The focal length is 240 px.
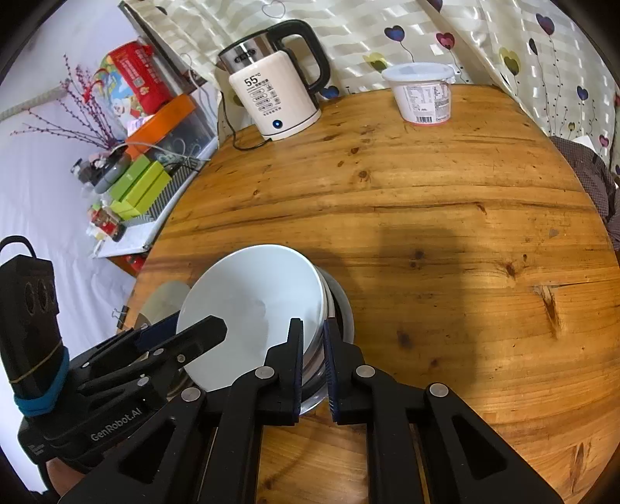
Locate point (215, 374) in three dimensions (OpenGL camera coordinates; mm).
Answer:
(-67, -78, -146)

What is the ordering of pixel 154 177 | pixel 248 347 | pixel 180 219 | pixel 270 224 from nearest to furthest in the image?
pixel 248 347
pixel 270 224
pixel 180 219
pixel 154 177

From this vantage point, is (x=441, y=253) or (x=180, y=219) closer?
(x=441, y=253)

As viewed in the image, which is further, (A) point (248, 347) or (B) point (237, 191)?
(B) point (237, 191)

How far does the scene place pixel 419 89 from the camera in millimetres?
244

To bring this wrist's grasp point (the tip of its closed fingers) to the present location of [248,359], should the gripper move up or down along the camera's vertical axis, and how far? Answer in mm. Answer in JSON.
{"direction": "down", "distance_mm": 36}

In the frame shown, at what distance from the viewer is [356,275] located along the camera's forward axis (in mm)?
216

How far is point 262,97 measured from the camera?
0.372 m

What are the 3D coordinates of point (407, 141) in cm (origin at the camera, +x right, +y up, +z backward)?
(14.2, 17.7, -29.1)

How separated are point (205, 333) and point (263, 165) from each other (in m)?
0.356

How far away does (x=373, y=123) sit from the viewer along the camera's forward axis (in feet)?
1.157

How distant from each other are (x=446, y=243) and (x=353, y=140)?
0.786ft

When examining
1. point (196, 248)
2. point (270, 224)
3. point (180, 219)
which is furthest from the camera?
point (180, 219)

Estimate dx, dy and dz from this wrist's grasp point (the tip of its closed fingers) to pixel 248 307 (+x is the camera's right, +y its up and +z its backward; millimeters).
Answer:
(-49, 2, -52)

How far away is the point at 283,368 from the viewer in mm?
81

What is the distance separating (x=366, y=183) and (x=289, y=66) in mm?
307

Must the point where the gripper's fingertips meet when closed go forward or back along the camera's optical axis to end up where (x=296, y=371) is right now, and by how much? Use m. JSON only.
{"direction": "back", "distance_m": 0.049}

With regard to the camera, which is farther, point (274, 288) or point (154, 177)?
point (154, 177)

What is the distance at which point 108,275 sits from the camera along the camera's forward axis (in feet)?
2.923

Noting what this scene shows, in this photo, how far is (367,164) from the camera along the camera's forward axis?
0.294 meters

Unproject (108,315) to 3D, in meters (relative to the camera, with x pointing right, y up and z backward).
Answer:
(-1.032, -0.267, -0.876)

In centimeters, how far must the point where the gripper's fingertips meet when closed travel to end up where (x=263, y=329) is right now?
6.2

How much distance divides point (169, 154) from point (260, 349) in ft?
2.318

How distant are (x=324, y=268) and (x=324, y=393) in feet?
0.409

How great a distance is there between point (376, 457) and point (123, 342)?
18.4cm

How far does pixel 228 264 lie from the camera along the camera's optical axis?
0.175m

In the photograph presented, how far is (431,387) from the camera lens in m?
0.064
